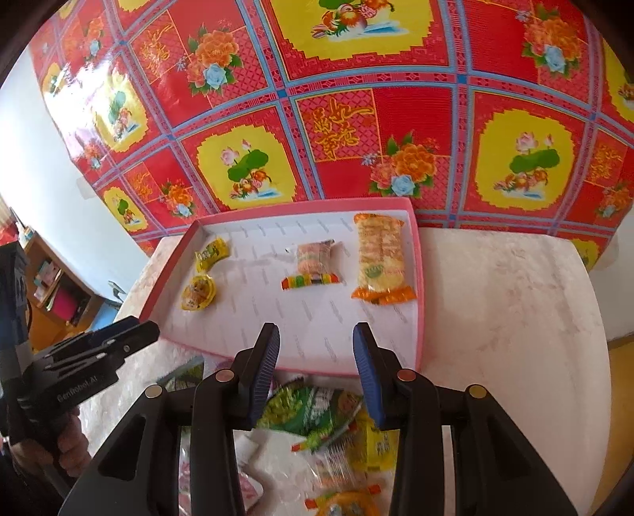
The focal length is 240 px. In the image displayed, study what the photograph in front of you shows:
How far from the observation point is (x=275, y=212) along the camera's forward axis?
284 mm

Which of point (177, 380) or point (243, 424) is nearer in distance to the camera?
point (243, 424)

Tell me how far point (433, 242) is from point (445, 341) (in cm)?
10.6

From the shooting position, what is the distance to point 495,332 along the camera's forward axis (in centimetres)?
15.4

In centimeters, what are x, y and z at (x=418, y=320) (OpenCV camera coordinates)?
(7.5, 3.9, 16.5)

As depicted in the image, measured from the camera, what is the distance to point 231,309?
23.7 cm

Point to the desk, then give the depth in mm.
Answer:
(508, 318), 155 mm

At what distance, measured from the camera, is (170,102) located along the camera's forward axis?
0.593ft

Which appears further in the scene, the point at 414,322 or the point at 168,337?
the point at 168,337

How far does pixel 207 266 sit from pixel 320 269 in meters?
0.15

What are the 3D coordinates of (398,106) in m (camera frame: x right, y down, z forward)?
(0.066, -0.129, 0.158)

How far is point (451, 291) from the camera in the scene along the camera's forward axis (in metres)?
0.19

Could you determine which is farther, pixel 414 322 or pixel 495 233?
pixel 495 233

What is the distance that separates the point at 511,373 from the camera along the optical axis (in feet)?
0.42

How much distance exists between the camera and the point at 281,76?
0.16 meters

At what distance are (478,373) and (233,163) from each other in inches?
11.97

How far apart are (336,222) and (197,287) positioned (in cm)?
17.1

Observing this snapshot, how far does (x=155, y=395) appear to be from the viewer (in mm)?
60
